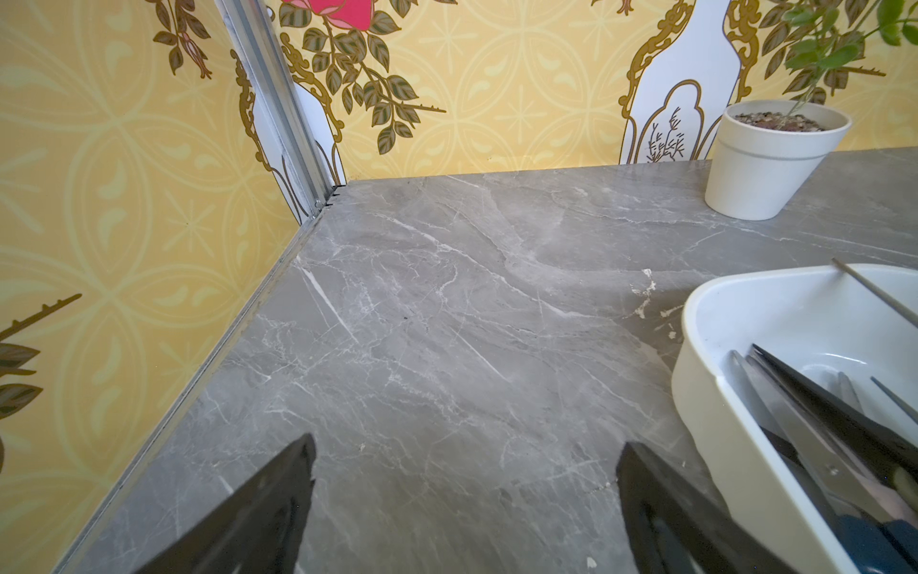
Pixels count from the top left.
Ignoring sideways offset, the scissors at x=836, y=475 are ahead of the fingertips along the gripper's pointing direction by 3.2 centimeters.
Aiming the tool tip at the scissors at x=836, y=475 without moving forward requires 17.5 centimeters right and 5.6 centimeters down.
